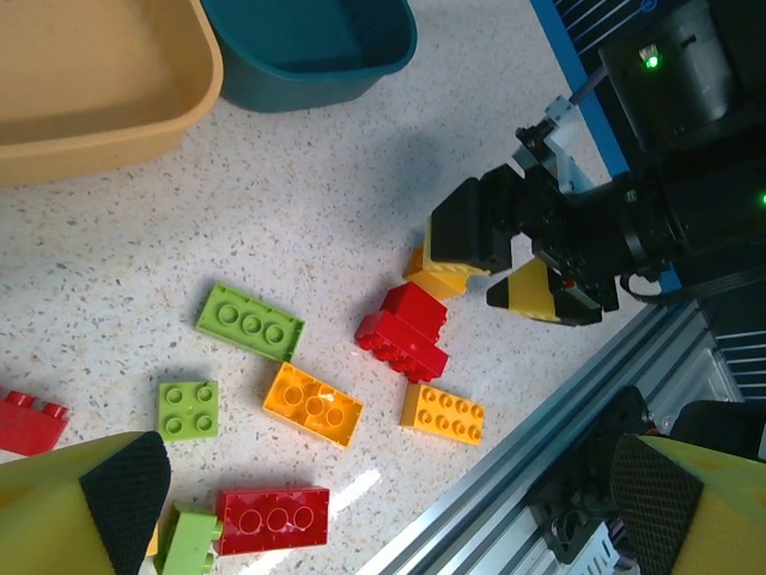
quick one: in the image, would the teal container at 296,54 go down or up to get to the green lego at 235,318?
Down
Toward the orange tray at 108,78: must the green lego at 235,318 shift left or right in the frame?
Left
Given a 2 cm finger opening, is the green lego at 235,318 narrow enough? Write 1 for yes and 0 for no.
0
